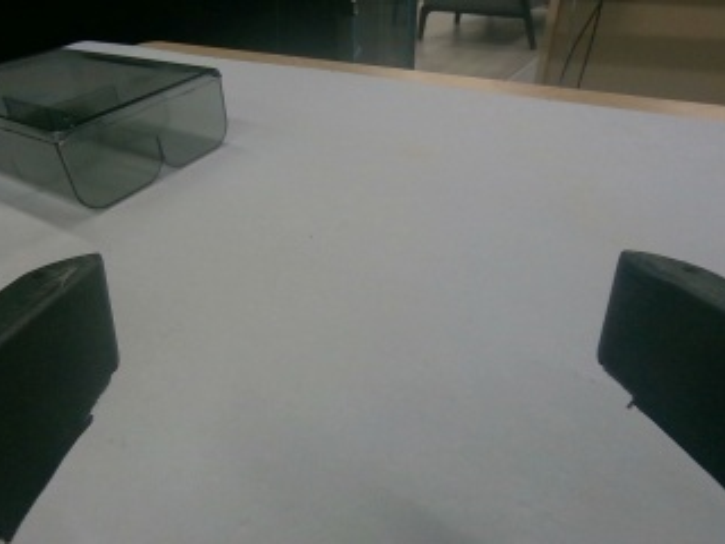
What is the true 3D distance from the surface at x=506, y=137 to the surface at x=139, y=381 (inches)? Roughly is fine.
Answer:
11 inches
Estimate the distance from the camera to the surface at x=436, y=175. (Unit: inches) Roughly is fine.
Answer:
12 inches
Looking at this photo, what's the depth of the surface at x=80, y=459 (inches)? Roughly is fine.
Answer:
6 inches
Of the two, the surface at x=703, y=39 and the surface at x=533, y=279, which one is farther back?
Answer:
the surface at x=703, y=39
